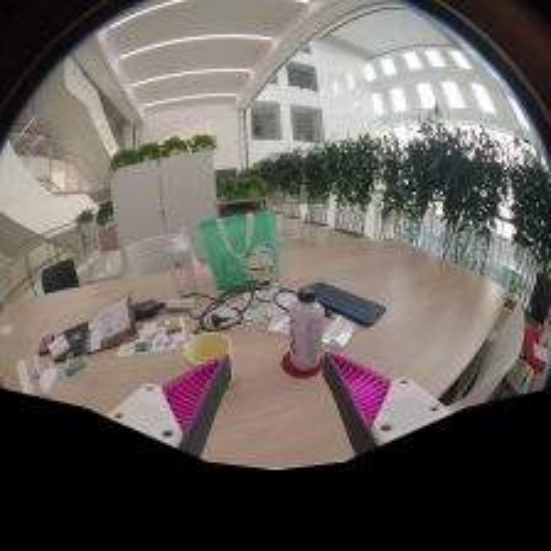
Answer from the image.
- Kindly provide the distance between the green bag seen at 242,252 and the pale yellow cup seen at 200,348.
- 405 mm.
- distance from camera to the pale yellow cup?
- 396 mm.
- Which of the green bag and the red coaster seen at 286,362 is at the front, depth-wise?
- The red coaster.
- how wide the green bag is?
- 244 mm.
